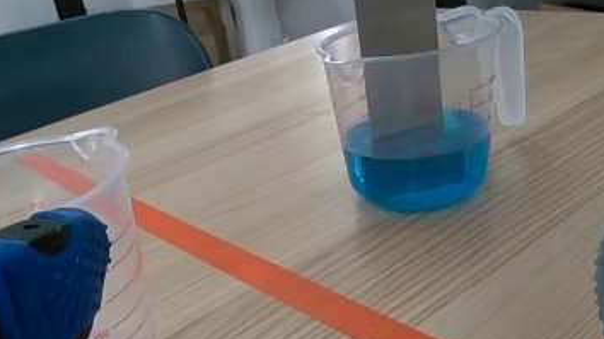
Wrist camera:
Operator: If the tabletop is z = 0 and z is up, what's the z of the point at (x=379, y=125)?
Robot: about 5.3 centimetres
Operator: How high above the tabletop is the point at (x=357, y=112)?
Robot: about 5.9 centimetres
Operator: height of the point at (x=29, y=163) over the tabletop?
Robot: about 8.0 centimetres
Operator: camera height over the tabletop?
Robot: about 16.1 centimetres
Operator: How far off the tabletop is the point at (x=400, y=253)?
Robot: about 0.0 centimetres
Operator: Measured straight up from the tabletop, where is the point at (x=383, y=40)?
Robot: about 8.5 centimetres
